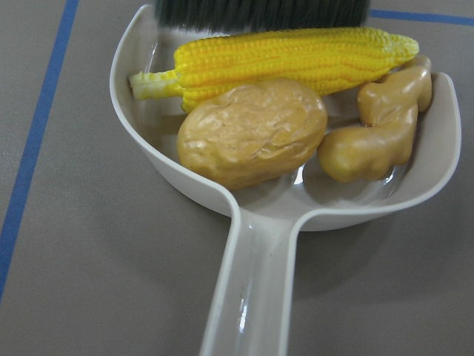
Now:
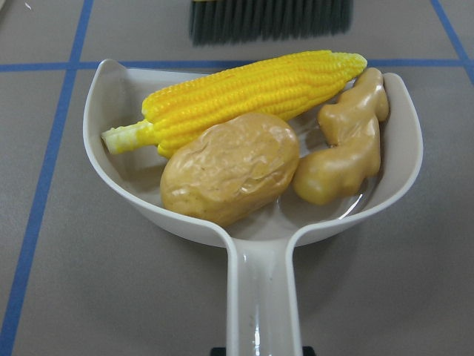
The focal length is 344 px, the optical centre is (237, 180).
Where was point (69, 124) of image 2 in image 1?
[71, 54]
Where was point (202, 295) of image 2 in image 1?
[210, 245]
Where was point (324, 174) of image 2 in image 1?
moved
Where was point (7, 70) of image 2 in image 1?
out of view
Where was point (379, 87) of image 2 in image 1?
moved
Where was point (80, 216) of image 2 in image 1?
[80, 153]
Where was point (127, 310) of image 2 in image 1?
[130, 255]
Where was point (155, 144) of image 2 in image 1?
moved
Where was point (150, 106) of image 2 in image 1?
moved
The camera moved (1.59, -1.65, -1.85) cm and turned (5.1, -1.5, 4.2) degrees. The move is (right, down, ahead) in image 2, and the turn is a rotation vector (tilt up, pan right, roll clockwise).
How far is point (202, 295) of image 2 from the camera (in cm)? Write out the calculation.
Match in image 1: (210, 245)
Lens distortion: small
Without the rotation = (210, 245) rotated by (-5.1, 1.5, -4.2) degrees = (225, 279)
Disparity in x = 225 - 202 = 23 px
Pixels from centre = 225 - 237 = -12 px
Depth = (focal length · move right - pixels from centre · move ahead) / disparity = (344 · 1.59 - (-12) · (-1.85)) / 23 = (546.96 - 22.2) / 23 = 524.76 / 23 = 22.8 cm
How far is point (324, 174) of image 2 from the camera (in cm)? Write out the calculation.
Match in image 1: it moved, so can't triangulate
Depth by eye ≈ 22.5 cm
